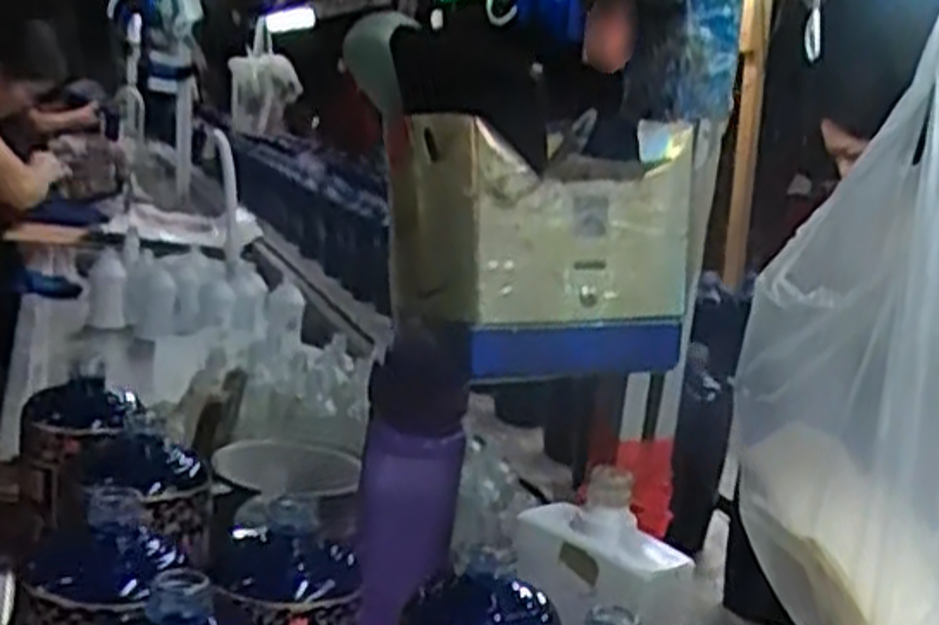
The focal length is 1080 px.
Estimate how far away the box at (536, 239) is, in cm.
62.0
